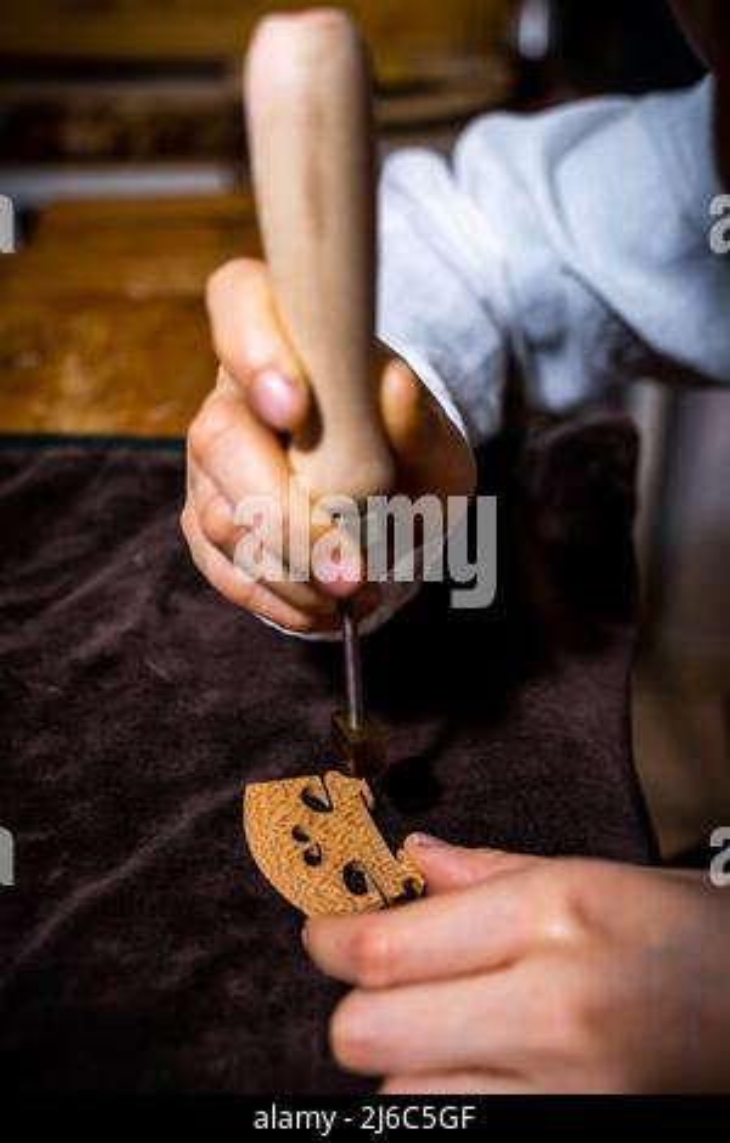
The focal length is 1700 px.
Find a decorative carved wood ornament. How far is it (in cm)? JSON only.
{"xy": [324, 845], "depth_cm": 39.8}
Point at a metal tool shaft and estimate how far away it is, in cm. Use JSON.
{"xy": [354, 665], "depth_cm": 39.0}
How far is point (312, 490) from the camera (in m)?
0.37
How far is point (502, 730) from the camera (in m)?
0.44
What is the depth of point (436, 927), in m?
0.35
